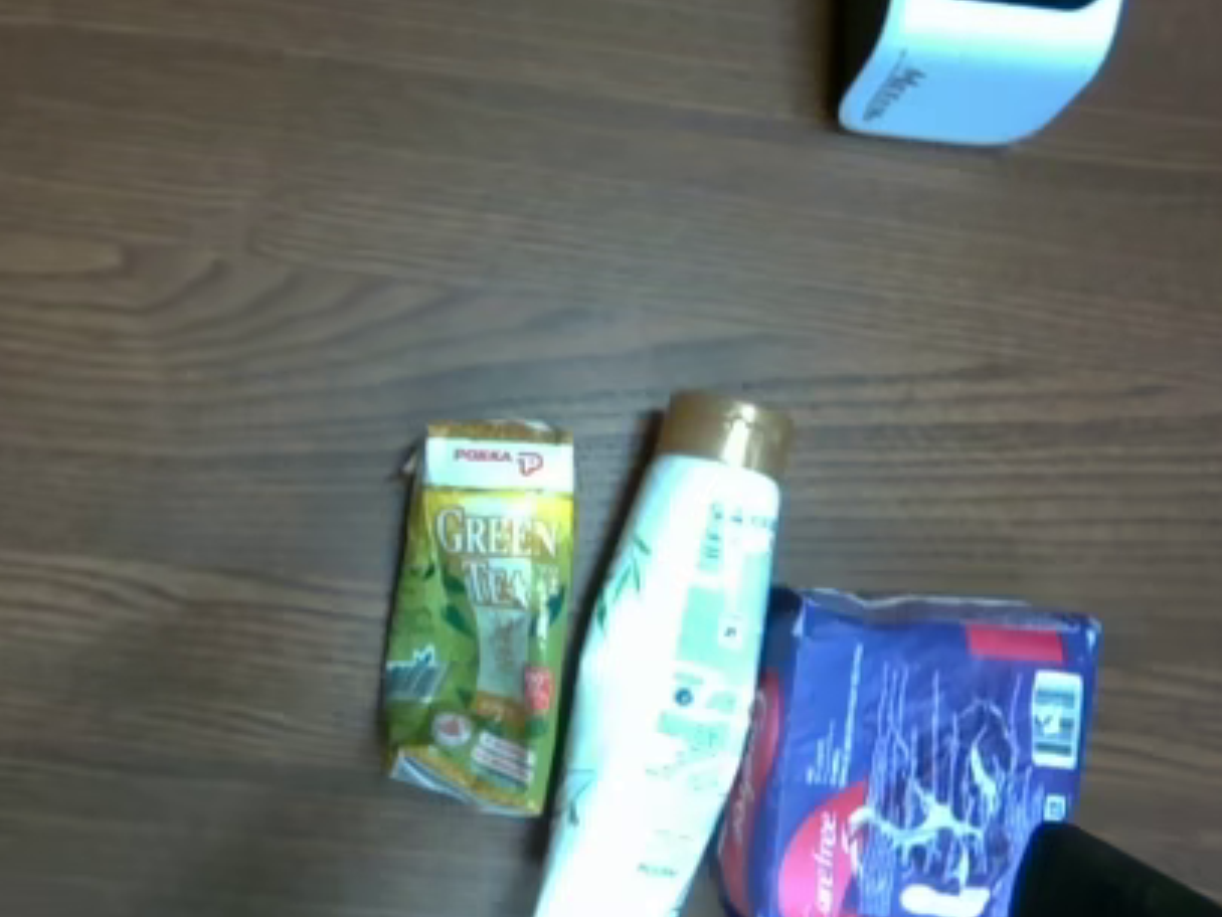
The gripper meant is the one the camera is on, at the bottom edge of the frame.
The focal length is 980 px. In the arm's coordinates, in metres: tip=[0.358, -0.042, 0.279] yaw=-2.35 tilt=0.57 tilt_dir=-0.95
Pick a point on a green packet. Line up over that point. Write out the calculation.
Green packet: pixel (472, 662)
Going straight down, the gripper lands at: (397, 700)
Gap right in the picture ≈ 0.025 m
Gap up in the picture ≈ 0.015 m
Picture right, in the arm's axes = (cos(yaw), sin(yaw)) = (cos(-2.35), sin(-2.35)) = (-0.703, -0.711)
Picture up, in the arm's axes = (-sin(yaw), cos(yaw)) = (0.711, -0.703)
Move = gap right * picture right + gap up * picture up = 0.025 * (-0.703, -0.711) + 0.015 * (0.711, -0.703) = (-0.007, -0.028) m
New position = tip + move = (0.358, -0.042) + (-0.007, -0.028) = (0.351, -0.070) m
Distance to move = sqrt((-0.007)^2 + (-0.028)^2) = 0.029 m
Already lined up (within 0.02 m)? 0.029 >= 0.02, so no
